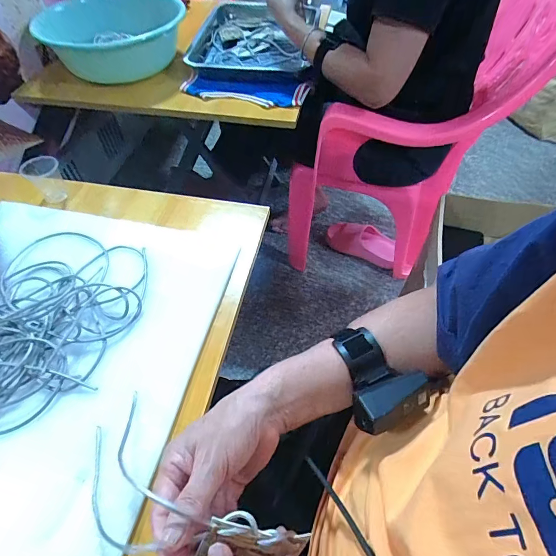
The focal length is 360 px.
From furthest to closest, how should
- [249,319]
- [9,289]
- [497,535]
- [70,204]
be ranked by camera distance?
[249,319], [70,204], [9,289], [497,535]

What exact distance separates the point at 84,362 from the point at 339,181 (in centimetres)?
63.6

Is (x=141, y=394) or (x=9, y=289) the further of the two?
(x=9, y=289)

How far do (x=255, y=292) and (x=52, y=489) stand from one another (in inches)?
28.70

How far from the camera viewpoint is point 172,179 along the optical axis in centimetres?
130.7

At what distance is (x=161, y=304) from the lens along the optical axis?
44.8 centimetres

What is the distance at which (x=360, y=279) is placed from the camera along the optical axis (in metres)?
1.024

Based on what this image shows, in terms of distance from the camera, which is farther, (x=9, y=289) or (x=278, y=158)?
(x=278, y=158)

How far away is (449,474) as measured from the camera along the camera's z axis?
233mm

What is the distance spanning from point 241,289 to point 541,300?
0.339m

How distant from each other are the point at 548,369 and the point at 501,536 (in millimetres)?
98

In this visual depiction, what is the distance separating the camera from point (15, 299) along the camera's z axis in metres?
0.433

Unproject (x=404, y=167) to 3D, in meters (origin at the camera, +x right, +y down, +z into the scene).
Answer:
(0.261, -0.227, 0.745)

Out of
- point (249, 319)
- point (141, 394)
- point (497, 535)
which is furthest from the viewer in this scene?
point (249, 319)

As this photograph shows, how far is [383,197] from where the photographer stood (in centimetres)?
84.3

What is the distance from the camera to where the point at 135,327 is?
1.399 feet

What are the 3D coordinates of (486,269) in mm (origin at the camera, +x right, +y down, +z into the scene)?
(170, -7, 294)

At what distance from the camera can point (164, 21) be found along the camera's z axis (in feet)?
2.593

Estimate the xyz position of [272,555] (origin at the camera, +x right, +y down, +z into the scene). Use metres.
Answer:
(-0.004, 0.208, 0.271)

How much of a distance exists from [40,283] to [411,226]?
800 mm

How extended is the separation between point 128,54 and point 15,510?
0.816 m

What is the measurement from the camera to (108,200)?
1.853 ft
